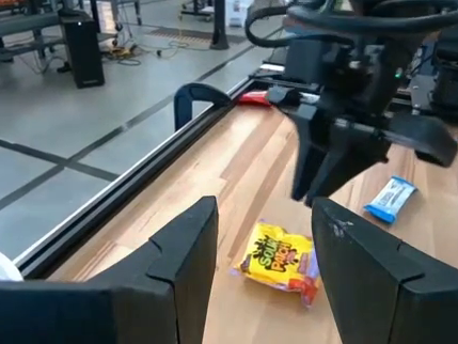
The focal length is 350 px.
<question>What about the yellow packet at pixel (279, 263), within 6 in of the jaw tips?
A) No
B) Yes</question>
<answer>A</answer>
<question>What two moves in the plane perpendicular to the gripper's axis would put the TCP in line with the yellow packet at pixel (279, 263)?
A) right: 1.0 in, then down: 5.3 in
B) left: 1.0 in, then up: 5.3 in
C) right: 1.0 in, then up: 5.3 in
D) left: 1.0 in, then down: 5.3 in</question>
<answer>A</answer>
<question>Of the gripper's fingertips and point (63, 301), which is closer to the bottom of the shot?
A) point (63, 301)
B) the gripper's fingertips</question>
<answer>A</answer>
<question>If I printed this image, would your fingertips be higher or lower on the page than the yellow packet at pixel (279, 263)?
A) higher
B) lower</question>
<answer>A</answer>
